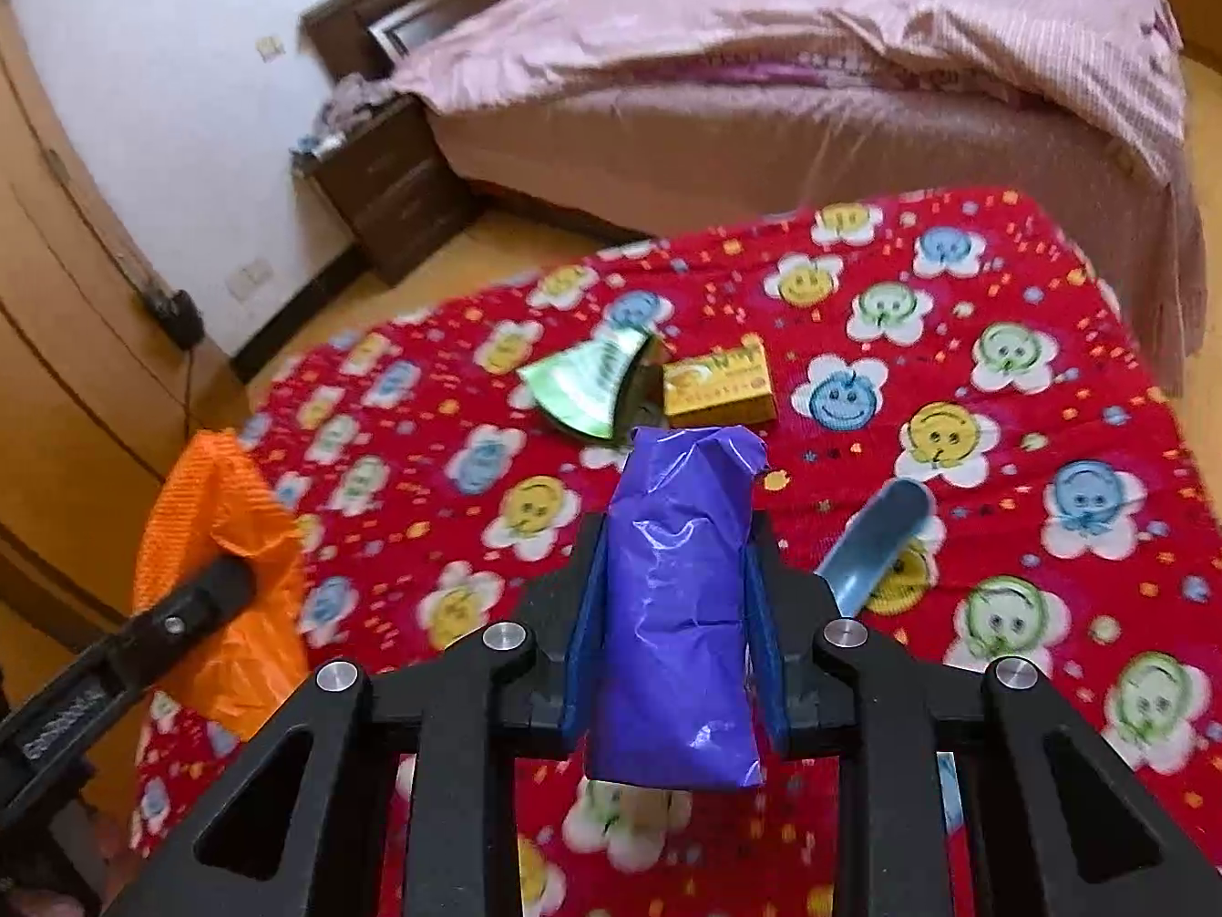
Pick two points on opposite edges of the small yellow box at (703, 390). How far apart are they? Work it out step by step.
Real span ≈ 4.1 cm
Opposite edges: (663, 398), (769, 377)
Apparent span = √((769 - 663)² + (398 - 377)²) = 108 px
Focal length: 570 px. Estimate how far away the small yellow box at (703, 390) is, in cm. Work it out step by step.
Distance = focal length · real span / apparent span = 570 · 4.1 / 108 = 21.6 cm
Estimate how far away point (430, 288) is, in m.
1.572
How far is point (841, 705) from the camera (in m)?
0.066
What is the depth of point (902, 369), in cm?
21.2
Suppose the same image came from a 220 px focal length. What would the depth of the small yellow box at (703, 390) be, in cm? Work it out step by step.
Distance = focal length · real span / apparent span = 220 · 4.1 / 108 = 8.4 cm
